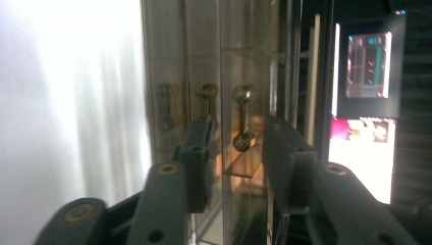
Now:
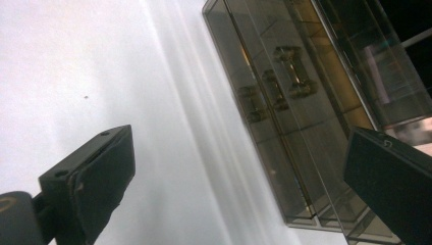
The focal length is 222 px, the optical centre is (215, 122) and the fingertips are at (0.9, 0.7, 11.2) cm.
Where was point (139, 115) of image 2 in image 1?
out of view
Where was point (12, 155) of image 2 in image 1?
out of view
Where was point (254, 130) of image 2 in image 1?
[157, 135]
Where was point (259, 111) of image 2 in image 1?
[171, 118]
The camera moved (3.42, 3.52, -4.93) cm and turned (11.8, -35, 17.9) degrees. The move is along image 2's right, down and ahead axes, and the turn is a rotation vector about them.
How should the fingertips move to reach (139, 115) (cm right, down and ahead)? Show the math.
Same point in image 1: out of view, so can't triangulate
Depth by eye ≈ 17.1 cm
Right of the camera = (x − centre x) × depth ÷ focal length = (139 − 215) × 17.1 ÷ 222 = -5.9 cm
Down from the camera = (y − centre y) × depth ÷ focal length = (115 − 122) × 17.1 ÷ 222 = -0.5 cm
Offset = (right, down, depth) − fingertips = (-5.9, -0.5, 17.1) − (0.9, 0.7, 11.2) = (-6.8, -1.2, 5.9) cm
Would the fingertips close on that exact spot? no
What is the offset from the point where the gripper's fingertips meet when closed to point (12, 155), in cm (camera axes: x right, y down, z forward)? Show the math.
Same point in image 1: out of view, so can't triangulate
Depth by eye ≈ 12.8 cm
Right of the camera = (x − centre x) × depth ÷ focal length = (12 − 215) × 12.8 ÷ 222 = -11.7 cm
Down from the camera = (y − centre y) × depth ÷ focal length = (155 − 122) × 12.8 ÷ 222 = 1.9 cm
Offset = (right, down, depth) − fingertips = (-11.7, 1.9, 12.8) − (0.9, 0.7, 11.2) = (-12.6, 1.2, 1.6) cm
Would the fingertips close on that exact spot? no
